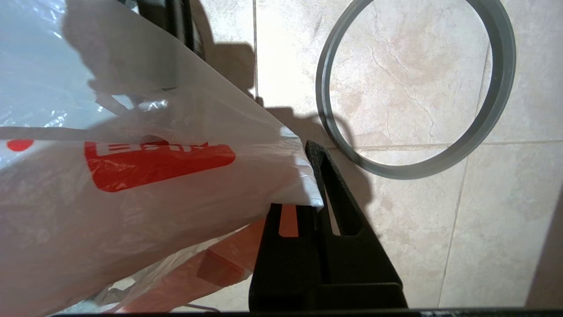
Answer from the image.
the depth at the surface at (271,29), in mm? 303 millimeters.
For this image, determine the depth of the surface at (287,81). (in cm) 31.8 centimeters.
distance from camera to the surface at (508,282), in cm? 47.0 centimeters.
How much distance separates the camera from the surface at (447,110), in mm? 332 millimeters.
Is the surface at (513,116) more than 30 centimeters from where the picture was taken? Yes.
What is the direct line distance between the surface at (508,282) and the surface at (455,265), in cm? 9.7 centimeters.
